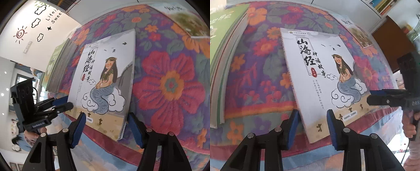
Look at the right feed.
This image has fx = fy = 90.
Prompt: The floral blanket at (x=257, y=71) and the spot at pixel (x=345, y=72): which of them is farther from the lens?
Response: spot at pixel (x=345, y=72)

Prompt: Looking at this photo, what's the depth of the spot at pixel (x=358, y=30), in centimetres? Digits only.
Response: 37.6

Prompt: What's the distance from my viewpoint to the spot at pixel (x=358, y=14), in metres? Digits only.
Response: 0.425

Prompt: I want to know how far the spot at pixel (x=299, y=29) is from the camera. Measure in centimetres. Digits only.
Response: 20.1

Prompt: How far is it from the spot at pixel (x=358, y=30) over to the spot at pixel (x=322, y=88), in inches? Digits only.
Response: 16.1

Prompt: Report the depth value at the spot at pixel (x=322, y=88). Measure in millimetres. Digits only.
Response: 155

